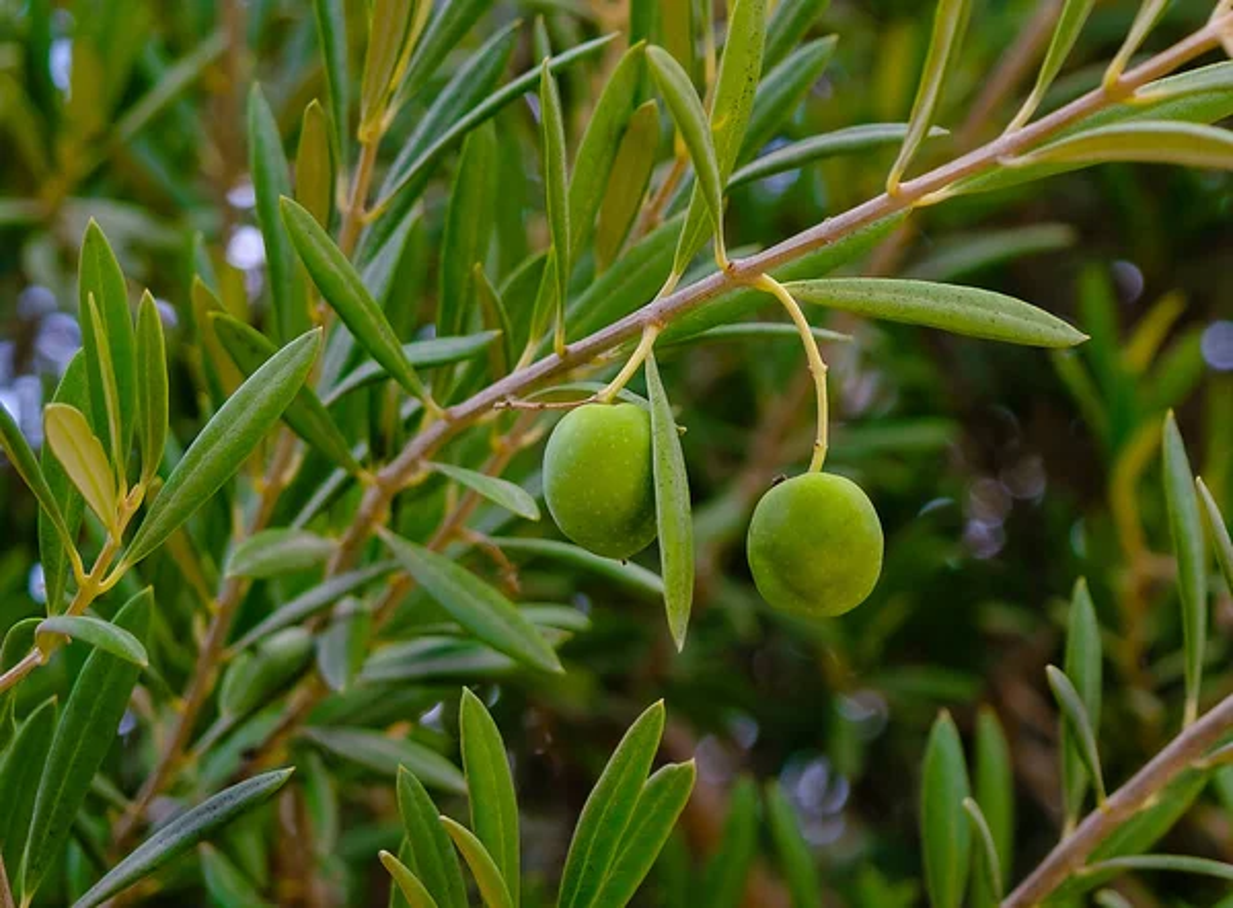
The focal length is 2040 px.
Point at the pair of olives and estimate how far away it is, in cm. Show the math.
Position in the image: (779, 539)
Endpoints: (545, 457), (878, 568)
Span in pixels = sqrt((878 - 545)^2 + (568 - 457)^2) = 351 px
Actual span ≈ 4.4 cm
Depth = focal length * actual span / span in pixels = 2040 * 4.4 / 351 = 25.6 cm
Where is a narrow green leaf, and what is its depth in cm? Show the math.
Position in the image: (1188, 555)
Endpoints: (1172, 411), (1197, 715)
Span in pixels = sqrt((1197 - 1172)^2 + (715 - 411)^2) = 305 px
Actual span ≈ 4.9 cm
Depth = focal length * actual span / span in pixels = 2040 * 4.9 / 305 = 32.8 cm
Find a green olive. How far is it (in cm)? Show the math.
Position in the image: (603, 479)
Endpoints: (594, 403), (611, 557)
Span in pixels = sqrt((611 - 594)^2 + (557 - 403)^2) = 155 px
Actual span ≈ 1.9 cm
Depth = focal length * actual span / span in pixels = 2040 * 1.9 / 155 = 25.0 cm
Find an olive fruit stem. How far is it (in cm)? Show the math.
Position in the image: (810, 358)
Endpoints: (773, 278), (820, 469)
Span in pixels = sqrt((820 - 773)^2 + (469 - 278)^2) = 197 px
Actual span ≈ 2.5 cm
Depth = focal length * actual span / span in pixels = 2040 * 2.5 / 197 = 25.9 cm
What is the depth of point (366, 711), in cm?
36.8
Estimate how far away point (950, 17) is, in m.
0.251
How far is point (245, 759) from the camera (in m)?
0.352
